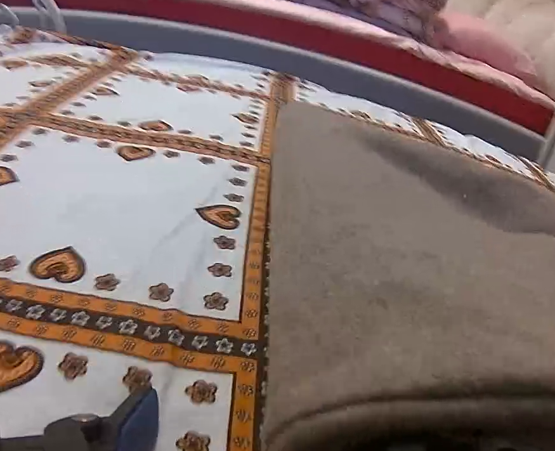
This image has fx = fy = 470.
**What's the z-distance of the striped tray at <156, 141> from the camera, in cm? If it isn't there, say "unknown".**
unknown

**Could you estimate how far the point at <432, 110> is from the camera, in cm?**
116.7 centimetres

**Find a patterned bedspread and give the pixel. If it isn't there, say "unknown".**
<28, 189>

